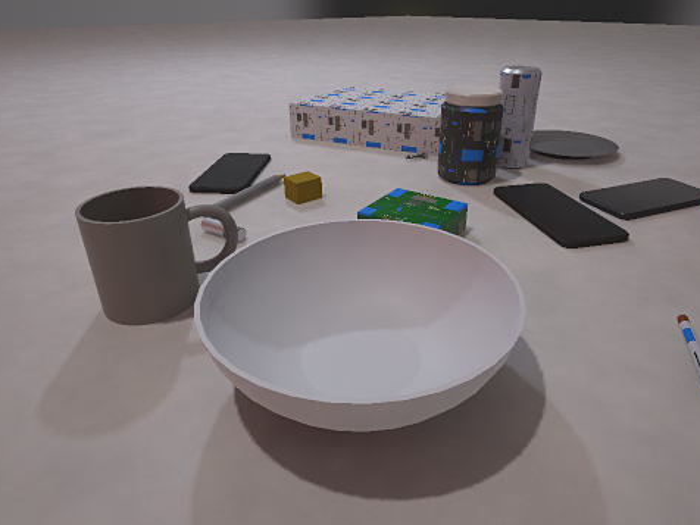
The plate seen at x=571, y=144 sits 0.76 metres from the camera.
Relative to the camera, the can seen at x=518, y=113 is deeper than the phone seen at x=561, y=216 by 0.12 metres.
From the viewpoint of this photo, the marker seen at x=249, y=193 is 0.58 metres away.
